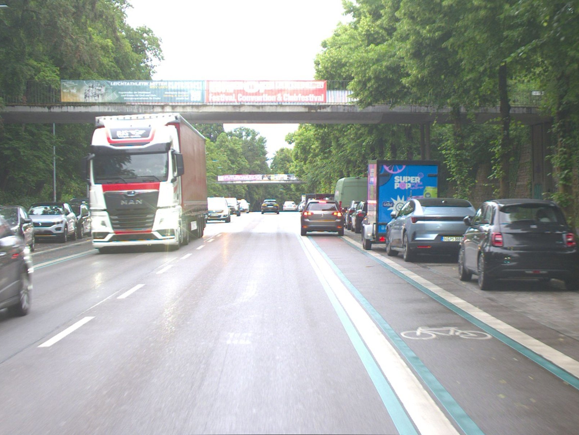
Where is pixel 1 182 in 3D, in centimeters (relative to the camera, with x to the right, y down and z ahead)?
(-1547, -188, 6663)

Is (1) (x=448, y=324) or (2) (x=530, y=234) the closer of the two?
(1) (x=448, y=324)

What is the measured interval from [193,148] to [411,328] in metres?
24.7

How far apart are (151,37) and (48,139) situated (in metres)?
13.1

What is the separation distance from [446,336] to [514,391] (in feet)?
12.8

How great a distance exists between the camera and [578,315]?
1663 cm

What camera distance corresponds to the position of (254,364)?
1149cm

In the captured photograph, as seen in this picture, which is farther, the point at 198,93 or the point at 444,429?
the point at 198,93

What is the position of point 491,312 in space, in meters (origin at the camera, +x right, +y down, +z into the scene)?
(2.73, 1.27, 16.73)

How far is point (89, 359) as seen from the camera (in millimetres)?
11586

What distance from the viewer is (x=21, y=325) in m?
15.1

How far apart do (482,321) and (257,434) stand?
8160 millimetres

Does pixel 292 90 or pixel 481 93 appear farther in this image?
pixel 292 90

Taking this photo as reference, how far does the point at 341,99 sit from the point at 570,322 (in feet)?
135

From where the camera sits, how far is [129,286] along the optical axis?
20.8m

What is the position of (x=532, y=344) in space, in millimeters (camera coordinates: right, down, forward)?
(2591, 1342, 13259)

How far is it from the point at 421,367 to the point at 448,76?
2818 centimetres

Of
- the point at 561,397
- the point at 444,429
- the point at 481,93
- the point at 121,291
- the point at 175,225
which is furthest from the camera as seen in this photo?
the point at 481,93

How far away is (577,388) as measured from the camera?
10.1 meters

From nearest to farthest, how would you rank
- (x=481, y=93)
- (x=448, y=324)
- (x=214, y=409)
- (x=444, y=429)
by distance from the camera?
(x=444, y=429) < (x=214, y=409) < (x=448, y=324) < (x=481, y=93)

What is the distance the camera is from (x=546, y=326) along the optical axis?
15133mm

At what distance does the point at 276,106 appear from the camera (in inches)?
2025

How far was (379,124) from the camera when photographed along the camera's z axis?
63.0 meters
